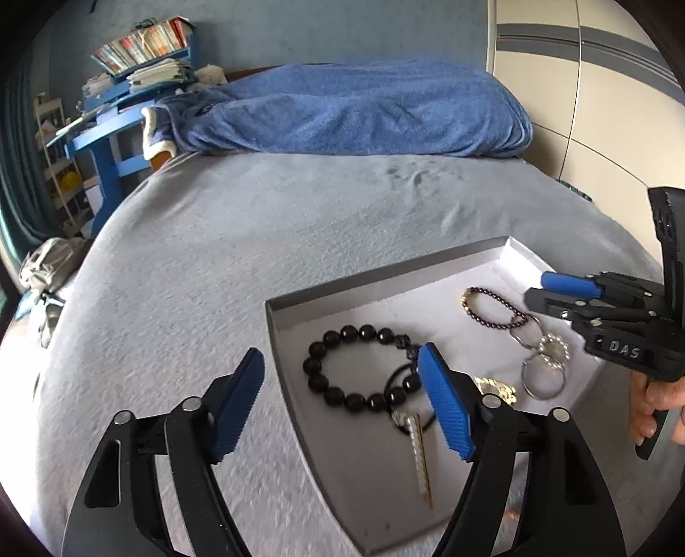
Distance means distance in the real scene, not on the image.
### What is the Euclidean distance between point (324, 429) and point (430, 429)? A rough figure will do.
about 7 cm

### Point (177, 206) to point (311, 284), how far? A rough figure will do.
about 35 cm

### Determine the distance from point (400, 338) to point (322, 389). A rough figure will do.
about 7 cm

